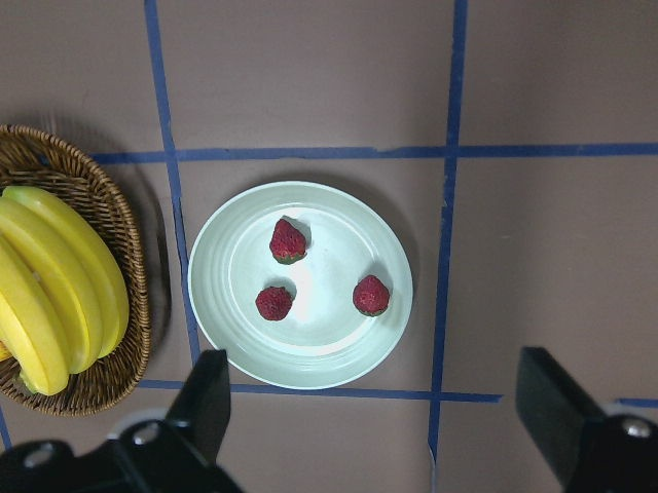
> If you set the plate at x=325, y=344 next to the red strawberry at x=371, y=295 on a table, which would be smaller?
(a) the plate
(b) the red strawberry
b
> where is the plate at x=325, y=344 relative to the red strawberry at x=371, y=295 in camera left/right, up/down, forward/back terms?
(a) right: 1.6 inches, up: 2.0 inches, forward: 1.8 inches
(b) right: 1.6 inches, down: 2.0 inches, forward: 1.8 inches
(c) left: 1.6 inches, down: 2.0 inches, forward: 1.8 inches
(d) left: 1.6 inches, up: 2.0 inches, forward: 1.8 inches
c
